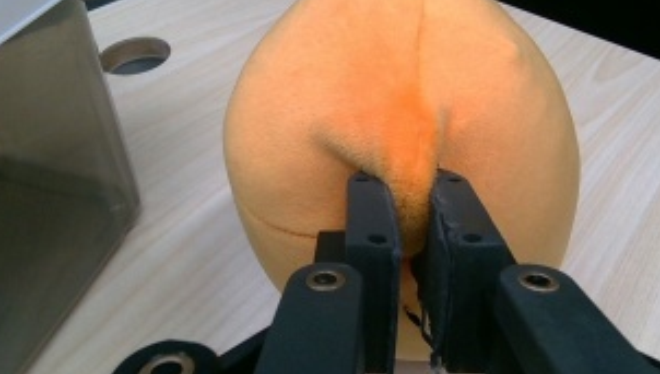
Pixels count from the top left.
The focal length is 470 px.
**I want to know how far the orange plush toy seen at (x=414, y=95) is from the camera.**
I'd say 10.5 cm.

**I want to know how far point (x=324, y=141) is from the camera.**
I'd say 10.2 cm.

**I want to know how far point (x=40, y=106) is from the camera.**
I'd say 16.6 cm.

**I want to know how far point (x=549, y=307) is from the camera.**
I'd say 6.3 cm.

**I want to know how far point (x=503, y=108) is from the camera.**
I'd say 11.2 cm.

